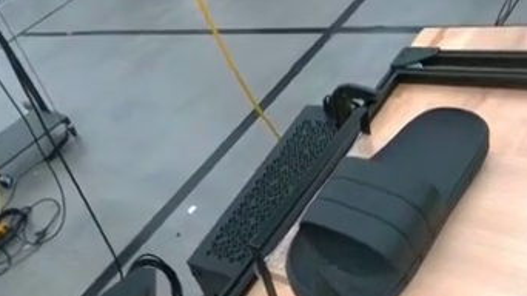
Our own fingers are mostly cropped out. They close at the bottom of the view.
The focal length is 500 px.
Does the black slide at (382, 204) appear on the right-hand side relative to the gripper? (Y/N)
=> Y.
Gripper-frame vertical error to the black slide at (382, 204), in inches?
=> 3 in down.
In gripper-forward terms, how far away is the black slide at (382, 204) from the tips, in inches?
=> 10 in.
